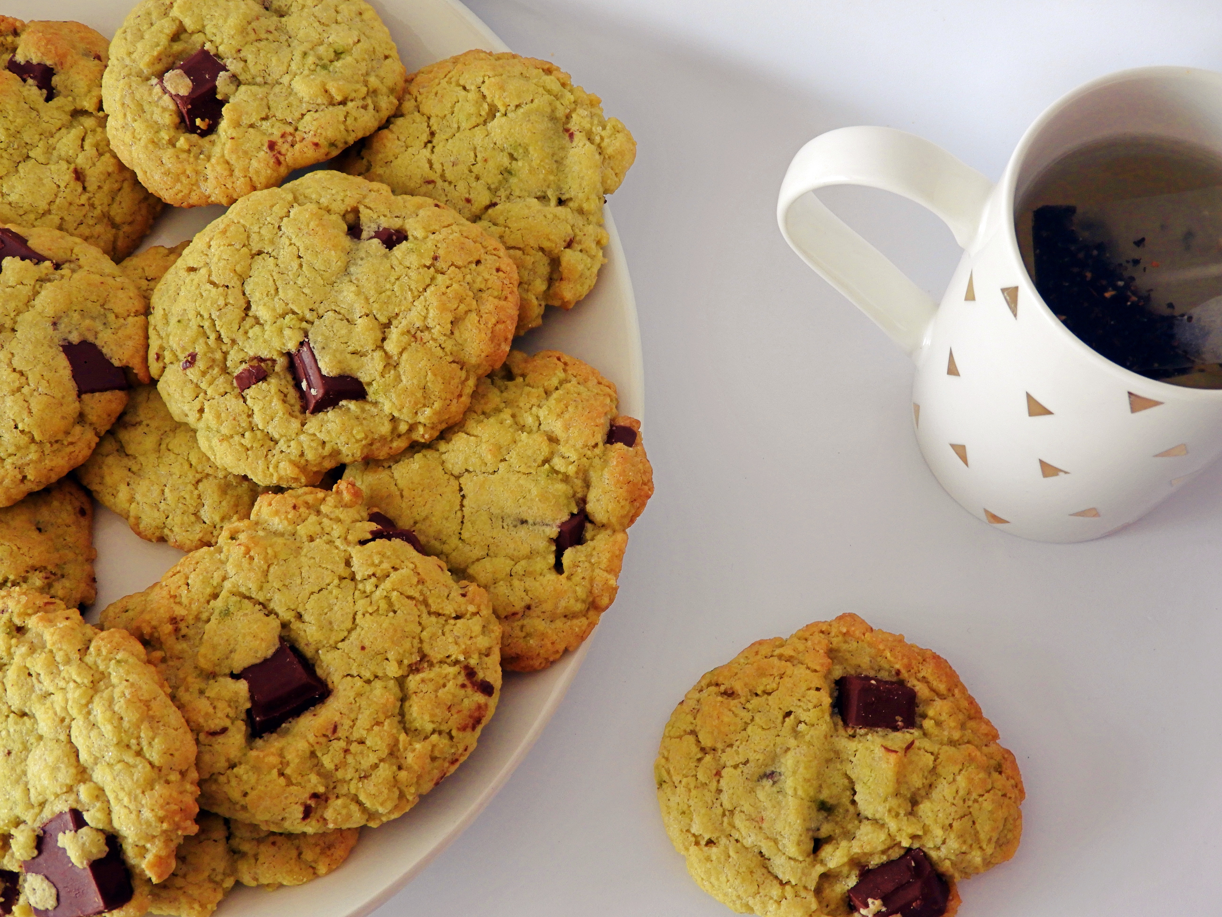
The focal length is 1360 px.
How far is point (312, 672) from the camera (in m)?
0.305
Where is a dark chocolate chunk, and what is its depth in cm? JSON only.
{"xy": [281, 690], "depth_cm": 29.8}
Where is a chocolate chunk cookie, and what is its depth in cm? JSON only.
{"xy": [318, 664], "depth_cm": 30.4}
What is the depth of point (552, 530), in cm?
32.5
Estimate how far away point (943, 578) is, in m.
0.375
